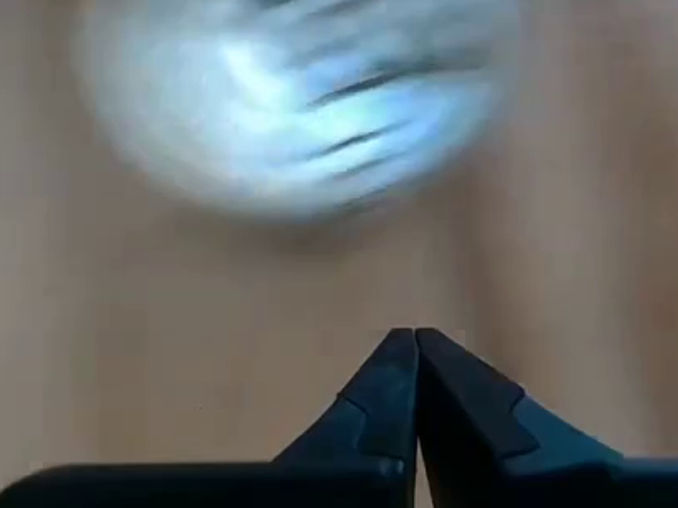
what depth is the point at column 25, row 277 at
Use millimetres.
144 millimetres

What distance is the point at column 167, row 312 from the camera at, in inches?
5.7 inches

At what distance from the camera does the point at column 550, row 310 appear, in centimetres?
15.3 centimetres

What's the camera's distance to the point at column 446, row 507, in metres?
0.078 metres

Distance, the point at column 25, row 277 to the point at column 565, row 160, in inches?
6.2 inches

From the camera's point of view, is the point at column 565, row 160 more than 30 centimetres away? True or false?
false

